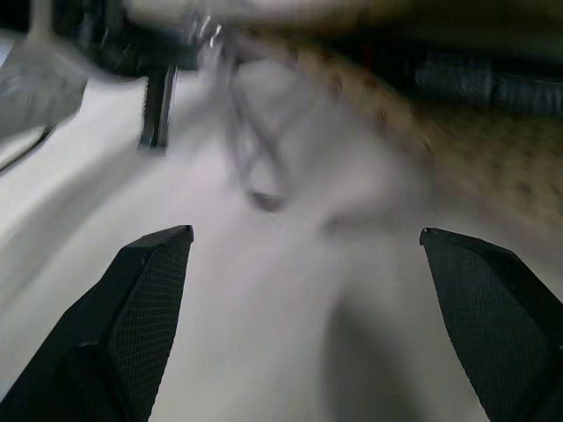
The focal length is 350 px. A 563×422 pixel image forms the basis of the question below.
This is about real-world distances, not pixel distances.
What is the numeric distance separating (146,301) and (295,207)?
0.111m

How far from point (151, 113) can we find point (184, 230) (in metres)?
0.107

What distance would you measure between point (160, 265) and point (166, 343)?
19mm

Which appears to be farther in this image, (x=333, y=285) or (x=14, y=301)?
(x=14, y=301)

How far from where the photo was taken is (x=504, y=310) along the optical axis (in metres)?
0.066

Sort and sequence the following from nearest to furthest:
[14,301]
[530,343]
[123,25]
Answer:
[530,343] < [123,25] < [14,301]

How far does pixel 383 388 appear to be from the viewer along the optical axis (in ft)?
0.348

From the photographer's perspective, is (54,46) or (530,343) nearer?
(530,343)

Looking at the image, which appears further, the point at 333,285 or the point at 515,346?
the point at 333,285

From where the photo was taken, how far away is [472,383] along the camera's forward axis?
0.076 metres

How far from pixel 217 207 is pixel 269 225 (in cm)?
4.0

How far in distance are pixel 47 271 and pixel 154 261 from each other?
0.213 meters

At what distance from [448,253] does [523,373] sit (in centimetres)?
3.2

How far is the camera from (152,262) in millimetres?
72

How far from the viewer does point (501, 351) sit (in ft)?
0.220

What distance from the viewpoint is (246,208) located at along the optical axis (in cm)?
18.6

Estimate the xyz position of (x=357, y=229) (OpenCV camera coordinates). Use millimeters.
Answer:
(34, 8, 149)

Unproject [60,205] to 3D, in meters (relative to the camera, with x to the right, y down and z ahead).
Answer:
(-0.177, -0.004, 0.281)

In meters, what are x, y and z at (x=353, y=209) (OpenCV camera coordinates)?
(0.034, 0.000, 0.156)

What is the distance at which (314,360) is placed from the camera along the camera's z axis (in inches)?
4.84

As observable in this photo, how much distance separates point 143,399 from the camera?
0.219 ft

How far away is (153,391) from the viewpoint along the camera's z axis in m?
0.071

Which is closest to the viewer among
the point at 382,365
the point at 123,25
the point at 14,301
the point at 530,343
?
the point at 530,343
